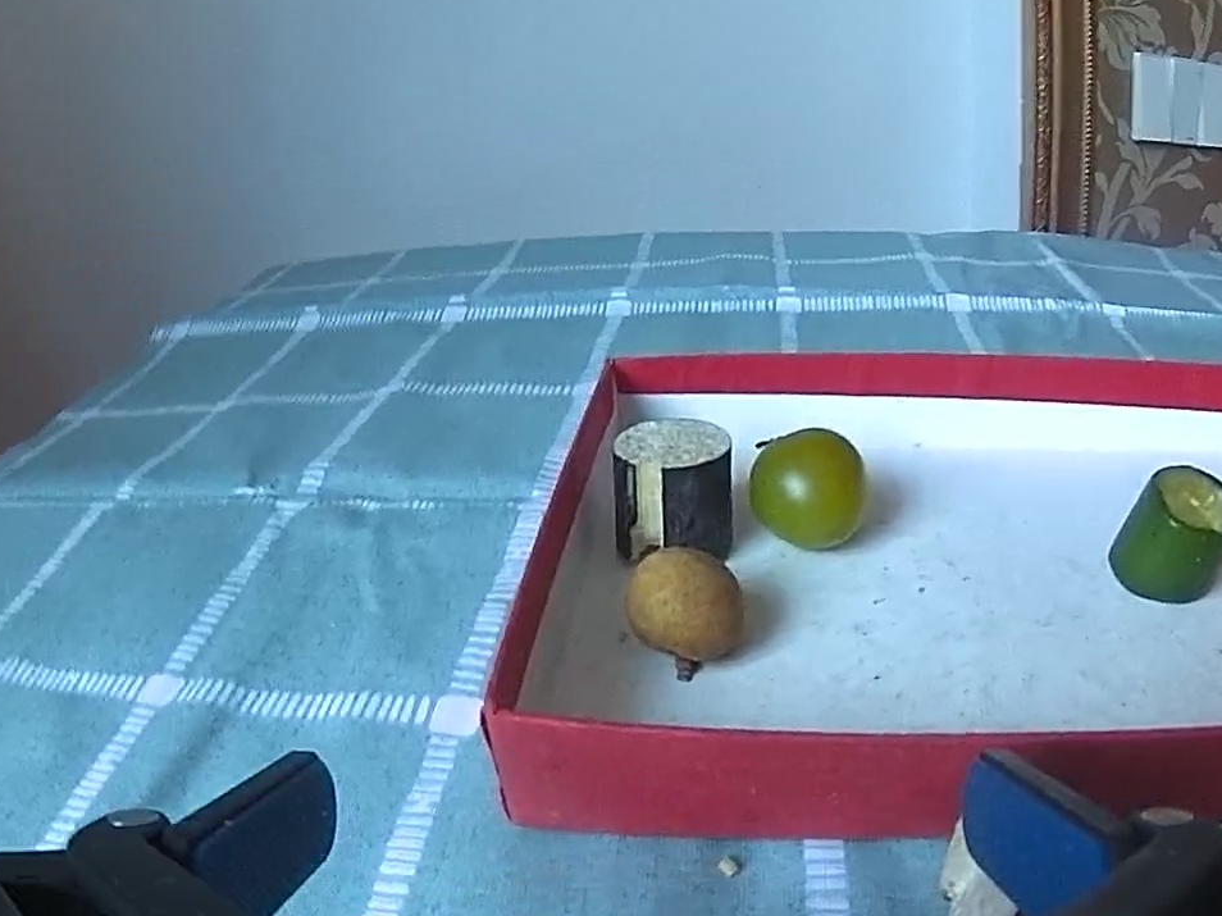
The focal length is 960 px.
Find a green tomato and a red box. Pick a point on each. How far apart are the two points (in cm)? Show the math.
Green tomato: at (803, 477), depth ≈ 25.9 cm
Red box: at (1059, 431), depth ≈ 31.8 cm
Offset in the image plane ≈ 10.6 cm
Depth offset = 31.8 - 25.9 = 5.9 cm
Straight-line distance = sqrt(offset in the image plane^2 + depth offset^2) = sqrt(10.6^2 + 5.9^2) = 12.1 cm
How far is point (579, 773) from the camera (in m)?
0.18
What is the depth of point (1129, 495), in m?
0.29
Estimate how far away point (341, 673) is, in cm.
24.2
